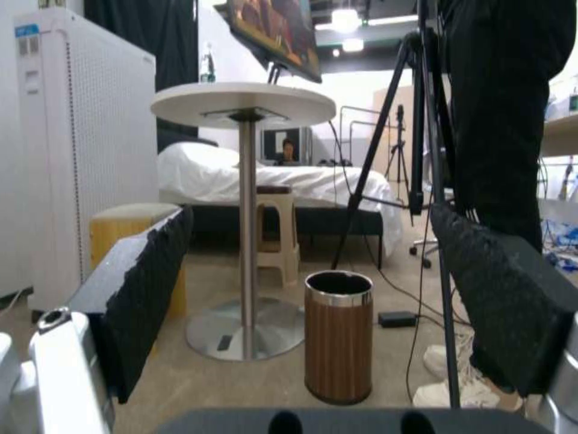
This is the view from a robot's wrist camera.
Input: I'd like the distance from the camera to the wood-grain bin at x=337, y=334.
Options: 490 mm | 809 mm
Output: 809 mm
Input: Which one is more distant from the lens: the surface at x=189, y=396 or the surface at x=70, y=103?
Options: the surface at x=70, y=103 | the surface at x=189, y=396
Output: the surface at x=70, y=103
Input: ok so the surface at x=128, y=226 and the surface at x=285, y=238, which one is further away from the camera in this shot
Options: the surface at x=128, y=226 | the surface at x=285, y=238
Output: the surface at x=285, y=238
Input: Can you tell how far the surface at x=231, y=215 is from the camera?
Options: 4800 mm | 2421 mm
Output: 2421 mm
Input: How far is the surface at x=367, y=367 to the wood-grain bin at x=337, y=334?
Options: 79 mm | 231 mm | 135 mm
Output: 135 mm
Input: How far apart, point to point, are the surface at x=218, y=389 and the surface at x=231, y=215?
Options: 1564 mm | 9170 mm | 2820 mm | 5085 mm
Output: 1564 mm
Input: What's the depth to the surface at x=218, y=389?
Options: 1746 mm | 934 mm | 6101 mm | 3264 mm
Output: 934 mm
